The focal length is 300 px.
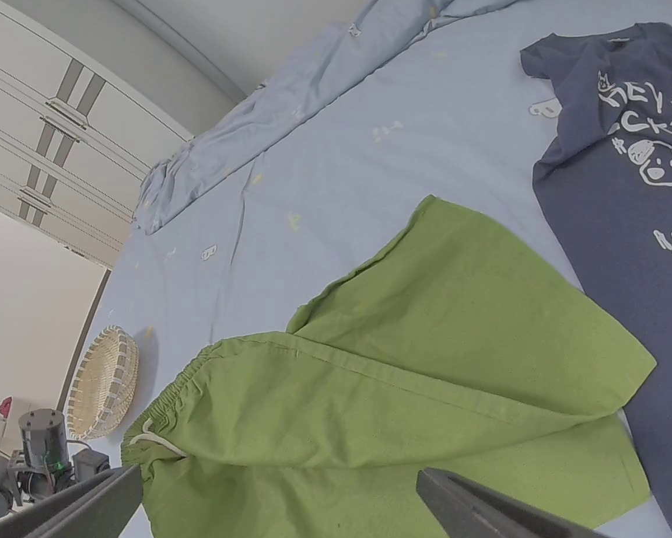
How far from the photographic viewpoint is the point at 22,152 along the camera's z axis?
109.4 cm

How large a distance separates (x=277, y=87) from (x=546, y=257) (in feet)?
2.429

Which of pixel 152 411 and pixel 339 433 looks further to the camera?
pixel 152 411

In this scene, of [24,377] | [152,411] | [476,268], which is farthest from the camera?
[24,377]

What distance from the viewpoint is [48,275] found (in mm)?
2425

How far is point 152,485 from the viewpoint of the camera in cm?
21.8

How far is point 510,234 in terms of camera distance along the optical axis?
258 millimetres

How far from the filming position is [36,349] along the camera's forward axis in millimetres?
2146

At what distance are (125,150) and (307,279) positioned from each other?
144.6 cm

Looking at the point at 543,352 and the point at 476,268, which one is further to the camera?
the point at 476,268

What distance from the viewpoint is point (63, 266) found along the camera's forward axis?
2537 mm

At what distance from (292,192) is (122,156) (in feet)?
4.310

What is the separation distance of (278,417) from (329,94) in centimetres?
63.2

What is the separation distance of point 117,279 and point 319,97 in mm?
995

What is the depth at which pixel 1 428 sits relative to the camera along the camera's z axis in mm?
1508

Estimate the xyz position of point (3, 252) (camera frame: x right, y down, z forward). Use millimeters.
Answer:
(-3439, -371, 2027)

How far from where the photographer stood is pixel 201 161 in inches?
33.00

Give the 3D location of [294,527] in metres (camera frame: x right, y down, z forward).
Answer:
(-0.026, 0.222, 0.202)

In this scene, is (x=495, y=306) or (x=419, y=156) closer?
(x=495, y=306)

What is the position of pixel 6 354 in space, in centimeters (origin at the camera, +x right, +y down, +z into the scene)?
(-333.9, 72.3, 185.5)

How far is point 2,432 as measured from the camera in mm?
1486

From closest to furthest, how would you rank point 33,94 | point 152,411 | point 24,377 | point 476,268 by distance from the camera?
point 476,268 → point 152,411 → point 33,94 → point 24,377

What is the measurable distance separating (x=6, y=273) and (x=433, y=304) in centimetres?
391.5
